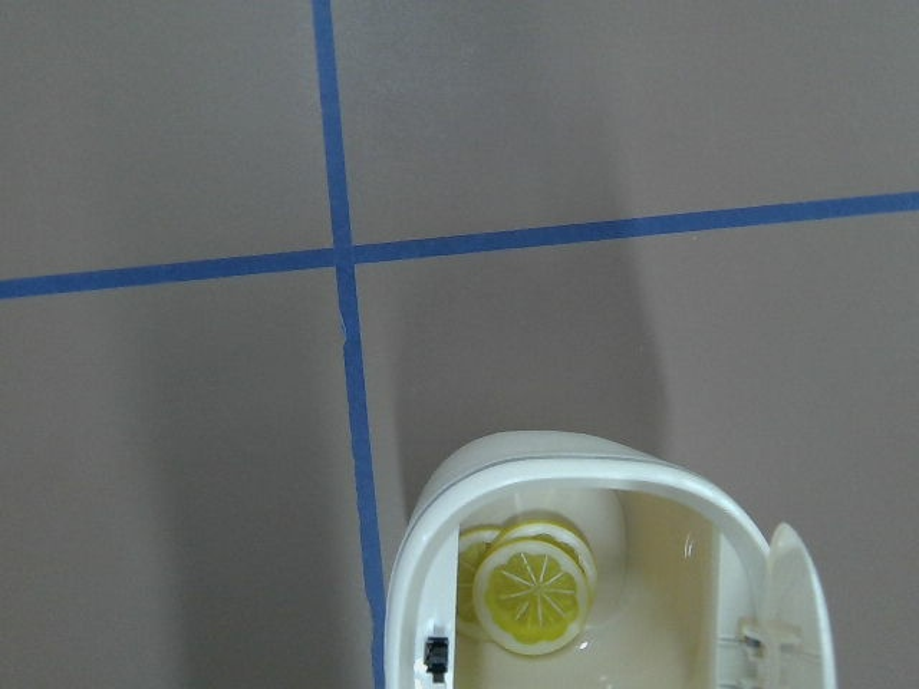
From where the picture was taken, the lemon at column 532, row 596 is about 33.3 centimetres away.
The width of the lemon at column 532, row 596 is 5.9 centimetres.
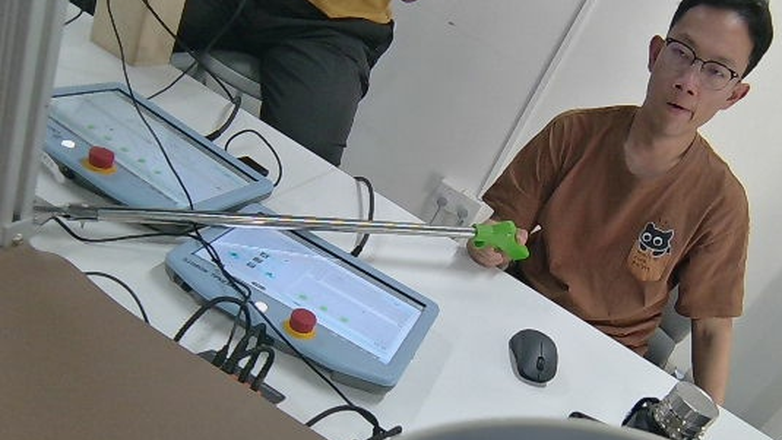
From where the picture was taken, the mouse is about 97.4 centimetres away.
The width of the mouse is 6.8 centimetres.
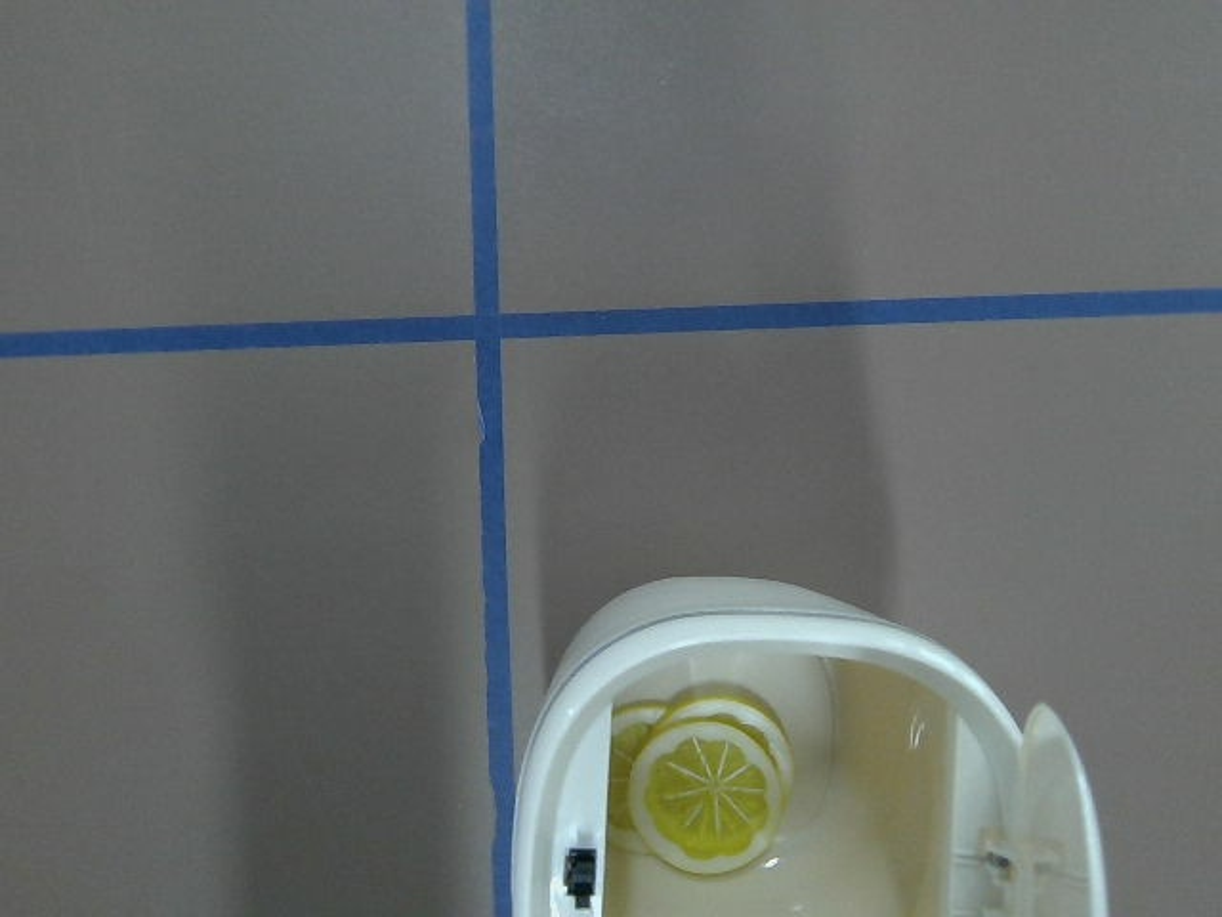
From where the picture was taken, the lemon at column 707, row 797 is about 33.5 centimetres away.
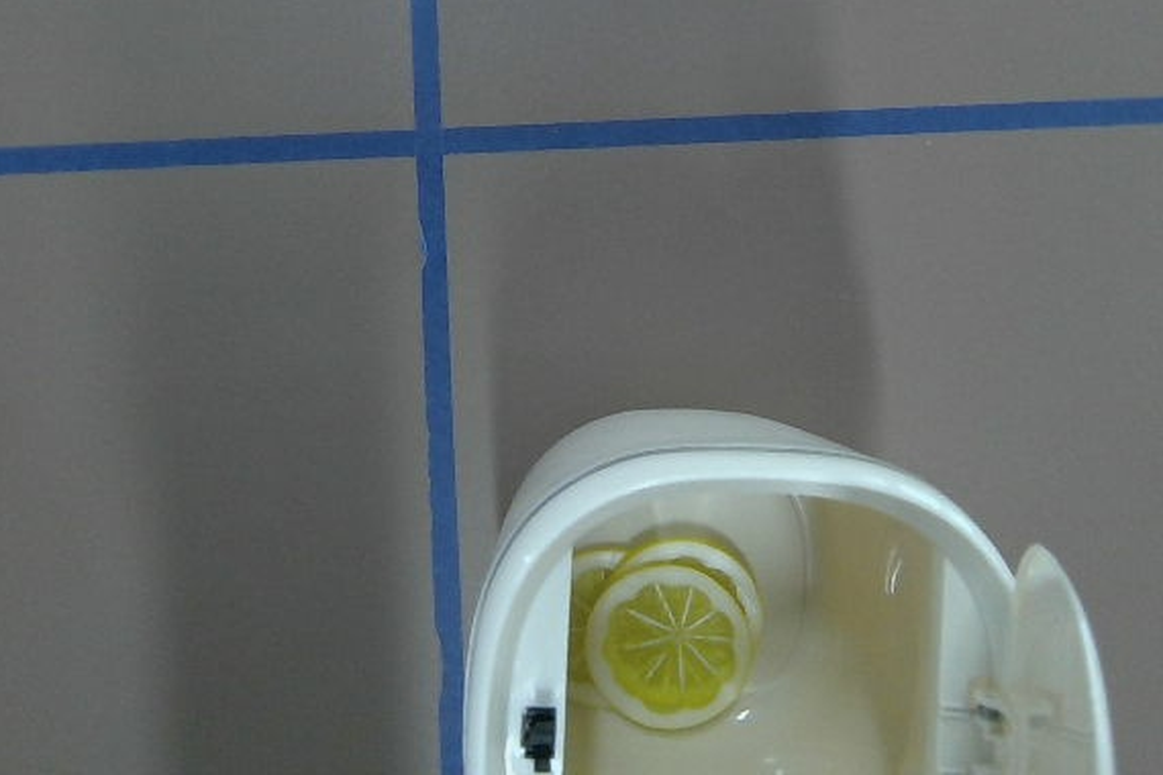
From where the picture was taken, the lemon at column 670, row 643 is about 33.2 centimetres away.
